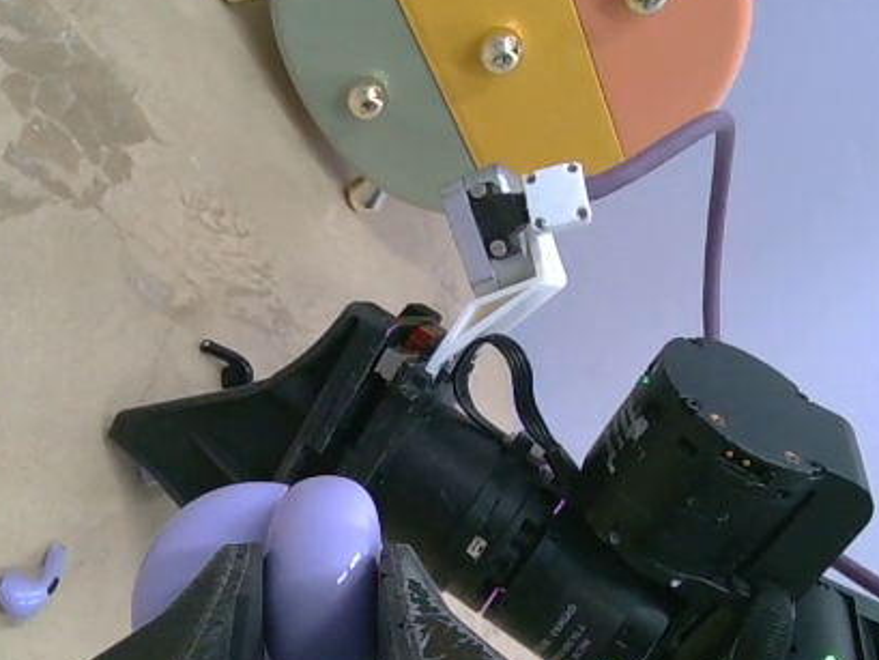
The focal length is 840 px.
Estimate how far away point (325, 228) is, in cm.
52.0
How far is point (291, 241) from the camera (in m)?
0.480
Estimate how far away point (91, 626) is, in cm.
31.1
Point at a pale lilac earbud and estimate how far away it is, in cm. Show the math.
Position in the image: (22, 592)
Opposite edges: (0, 605), (64, 566)
Size in pixels = √((64 - 0)² + (605 - 566)²) = 75 px
Real size ≈ 2.5 cm
Depth = focal length × real size / size in pixels = 840 × 2.5 / 75 = 28.0 cm
